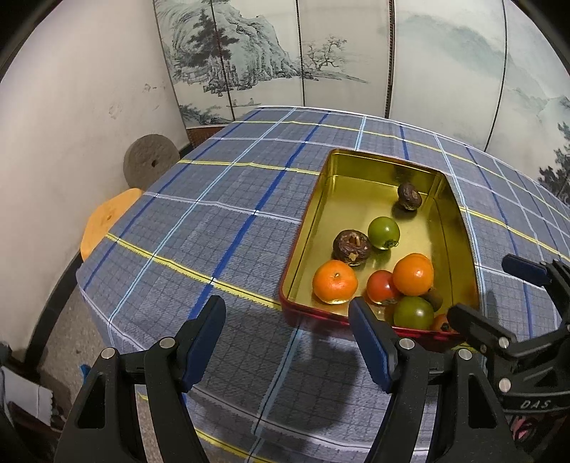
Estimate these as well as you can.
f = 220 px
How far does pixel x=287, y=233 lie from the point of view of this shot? 25.9 cm.
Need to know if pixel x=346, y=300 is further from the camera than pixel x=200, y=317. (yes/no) Yes.
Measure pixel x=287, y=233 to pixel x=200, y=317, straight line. 17.9 cm.
